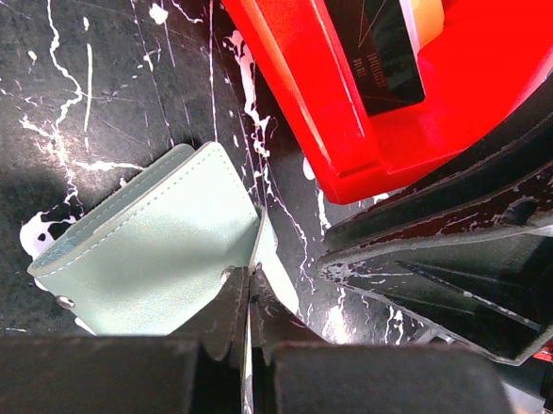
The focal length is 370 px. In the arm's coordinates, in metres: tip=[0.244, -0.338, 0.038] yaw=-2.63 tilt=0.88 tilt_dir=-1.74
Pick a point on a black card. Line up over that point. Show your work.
Black card: at (371, 30)
Where the gripper would land: (232, 269)
Gap right in the image: about 0.046 m
Gap up in the image: about 0.096 m
Image right, in the arm's axes = (cos(yaw), sin(yaw)) = (cos(-2.63), sin(-2.63)) = (-0.872, -0.490)
Image up, in the arm's axes = (-sin(yaw), cos(yaw)) = (0.490, -0.872)
Move = gap right * image right + gap up * image up = 0.046 * (-0.872, -0.490) + 0.096 * (0.490, -0.872) = (0.007, -0.106) m
Target = tip + move = (0.244, -0.338) + (0.007, -0.106) = (0.251, -0.444) m
Length of the move = sqrt(0.007^2 + (-0.106)^2) = 0.106 m
Lined up before the move (within 0.02 m)? 0.106 >= 0.02, so no
